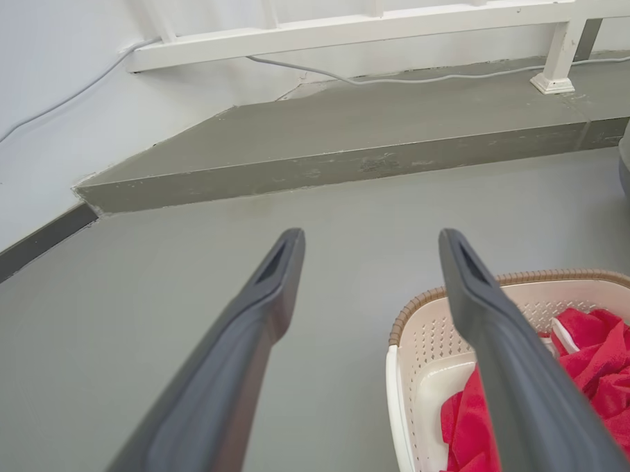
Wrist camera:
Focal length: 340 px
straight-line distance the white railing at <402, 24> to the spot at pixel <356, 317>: 52.3 centimetres
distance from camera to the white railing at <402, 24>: 58.3 centimetres
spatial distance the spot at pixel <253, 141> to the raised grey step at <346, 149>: 20.2 centimetres
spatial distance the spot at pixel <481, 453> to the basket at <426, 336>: 12.7 centimetres
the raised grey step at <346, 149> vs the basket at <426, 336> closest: The basket
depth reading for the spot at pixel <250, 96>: 83.6 centimetres
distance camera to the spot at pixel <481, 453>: 31.8 centimetres
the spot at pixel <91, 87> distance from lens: 62.2 centimetres
